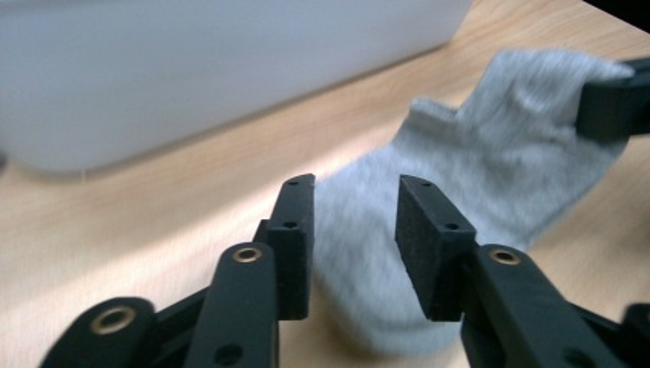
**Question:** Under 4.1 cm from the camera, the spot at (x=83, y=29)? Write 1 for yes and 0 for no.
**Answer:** 0

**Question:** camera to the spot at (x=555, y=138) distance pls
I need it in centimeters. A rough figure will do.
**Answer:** It's 14 cm away.

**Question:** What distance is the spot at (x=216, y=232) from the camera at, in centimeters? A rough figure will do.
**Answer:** I'd estimate 14 cm.

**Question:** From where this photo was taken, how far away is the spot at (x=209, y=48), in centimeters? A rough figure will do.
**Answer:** 13 cm.

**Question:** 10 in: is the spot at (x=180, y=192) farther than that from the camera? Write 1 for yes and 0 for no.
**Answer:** 0

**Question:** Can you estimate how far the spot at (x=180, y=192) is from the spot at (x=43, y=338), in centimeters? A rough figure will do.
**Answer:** Estimated: 7 cm.

